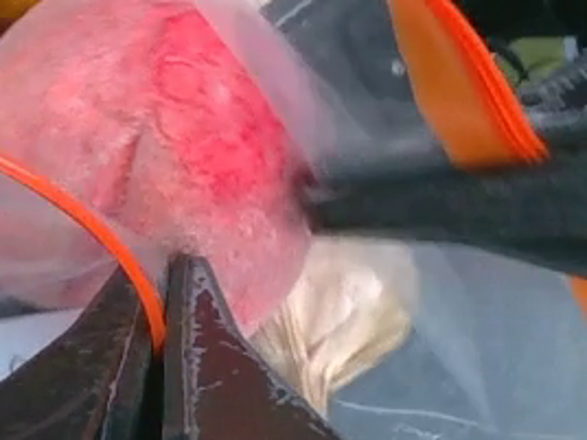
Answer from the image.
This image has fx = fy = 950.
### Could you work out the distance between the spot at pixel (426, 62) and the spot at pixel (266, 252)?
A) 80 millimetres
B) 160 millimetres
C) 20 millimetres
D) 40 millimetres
D

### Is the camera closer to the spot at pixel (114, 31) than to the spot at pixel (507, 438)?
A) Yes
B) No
A

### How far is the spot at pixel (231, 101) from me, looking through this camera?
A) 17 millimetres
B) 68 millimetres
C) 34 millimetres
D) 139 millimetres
D

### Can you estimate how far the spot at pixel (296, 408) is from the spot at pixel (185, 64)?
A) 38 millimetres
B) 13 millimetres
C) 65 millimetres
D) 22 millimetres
C

